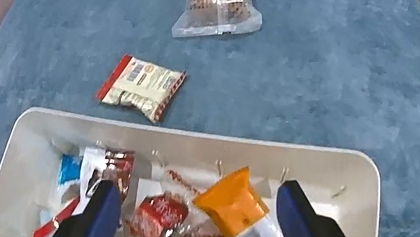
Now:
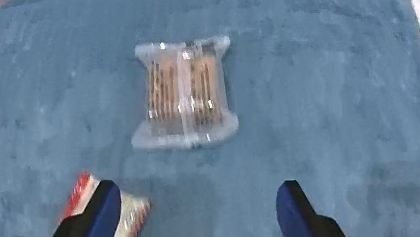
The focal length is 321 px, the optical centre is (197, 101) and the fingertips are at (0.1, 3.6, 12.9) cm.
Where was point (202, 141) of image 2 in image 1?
[232, 30]
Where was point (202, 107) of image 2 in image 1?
[234, 2]
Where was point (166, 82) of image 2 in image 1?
out of view
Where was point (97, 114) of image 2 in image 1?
[141, 14]
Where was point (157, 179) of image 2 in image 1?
[191, 59]
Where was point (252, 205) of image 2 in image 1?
[272, 82]
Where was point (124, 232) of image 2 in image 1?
[160, 93]
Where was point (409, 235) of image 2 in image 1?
[407, 125]
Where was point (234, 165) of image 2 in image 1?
[257, 52]
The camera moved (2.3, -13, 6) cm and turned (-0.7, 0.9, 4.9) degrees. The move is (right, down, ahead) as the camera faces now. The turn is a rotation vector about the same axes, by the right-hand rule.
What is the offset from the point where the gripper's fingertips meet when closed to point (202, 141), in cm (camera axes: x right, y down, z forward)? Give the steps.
Same point in image 1: (232, 30)
Lens distortion: small
Corrected for the turn = (232, 30) rotated by (0.7, -0.9, -4.9) degrees = (221, 23)
Disparity in y = 23 - 141 = -118 px
Pixels from centre = 23 - 101 = -78 px
Depth = (focal length × move down - pixels from centre × move ahead) / disparity = (321 × (-13) - (-78) × 6) / (-118) = (-4173 - (-468)) / (-118) = -3705 / (-118) = 31.4 cm
Right of the camera = (x - centre x) × depth / focal length = (202 - 197) × 31.4 / 321 = 0.5 cm
Down from the camera = (y - centre y) × depth / focal length = (141 - 101) × 31.4 / 321 = 3.9 cm
From the fingertips = (right, down, depth) - fingertips = (0.5, 3.9, 31.4) - (0.1, 3.6, 12.9) = (0.4, 0.3, 18.5) cm
Between the fingers? no
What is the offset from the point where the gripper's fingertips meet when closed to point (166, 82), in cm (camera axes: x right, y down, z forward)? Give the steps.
Same point in image 1: out of view, so can't triangulate
Depth by eye ≈ 30.8 cm
Right of the camera = (x - centre x) × depth / focal length = (166 - 197) × 30.8 / 321 = -3.0 cm
Down from the camera = (y - centre y) × depth / focal length = (82 - 101) × 30.8 / 321 = -1.8 cm
From the fingertips = (right, down, depth) - fingertips = (-3.0, -1.8, 30.8) - (0.1, 3.6, 12.9) = (-3.1, -5.4, 17.9) cm
Between the fingers? no
